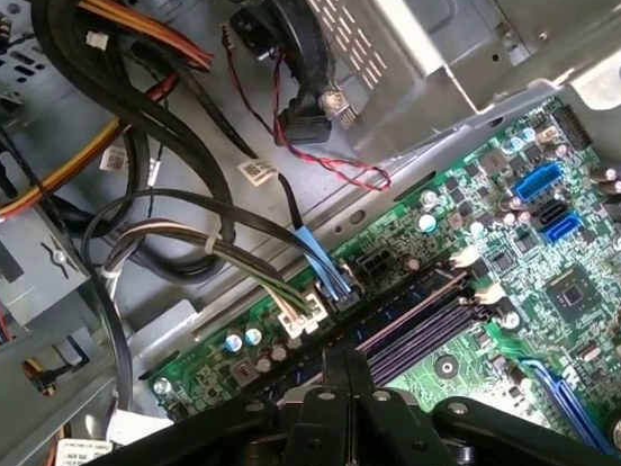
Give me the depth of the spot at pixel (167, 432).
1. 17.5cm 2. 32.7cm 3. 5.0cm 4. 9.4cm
4. 9.4cm
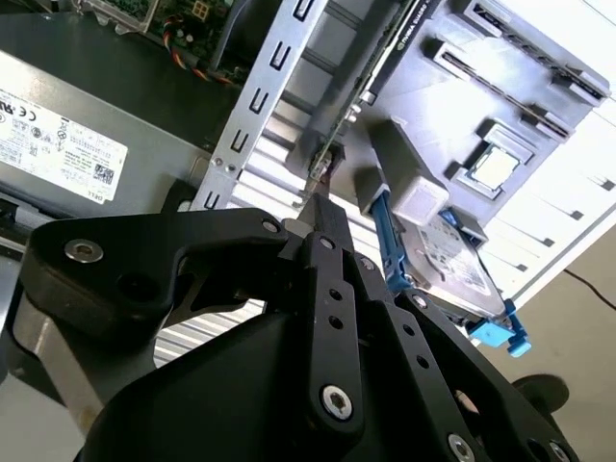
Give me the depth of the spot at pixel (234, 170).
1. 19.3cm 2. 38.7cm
1. 19.3cm
